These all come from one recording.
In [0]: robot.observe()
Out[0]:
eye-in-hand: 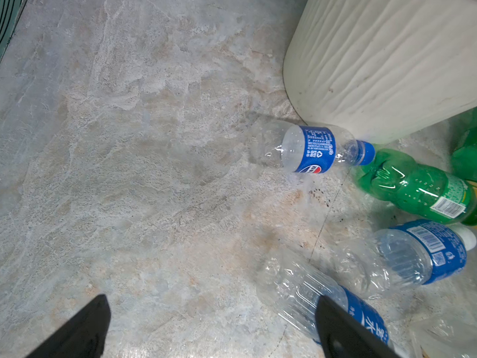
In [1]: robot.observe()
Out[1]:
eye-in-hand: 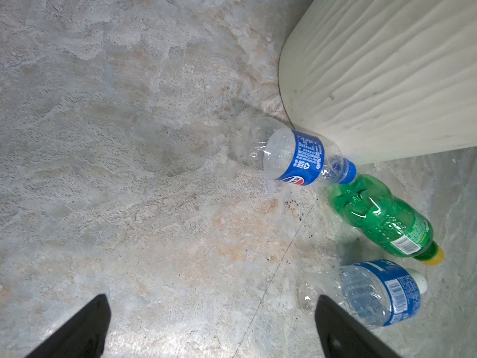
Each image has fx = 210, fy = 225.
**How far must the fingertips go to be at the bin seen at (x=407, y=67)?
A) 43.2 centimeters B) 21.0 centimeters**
B

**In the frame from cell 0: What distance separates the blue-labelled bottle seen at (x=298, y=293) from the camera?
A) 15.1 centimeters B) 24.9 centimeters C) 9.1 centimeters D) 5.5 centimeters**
B

